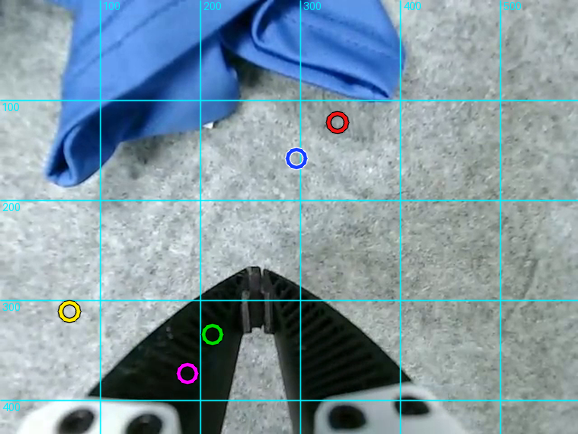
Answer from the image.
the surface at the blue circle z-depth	161 mm.
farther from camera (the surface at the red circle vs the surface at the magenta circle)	The surface at the red circle.
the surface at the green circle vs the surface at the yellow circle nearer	The surface at the green circle.
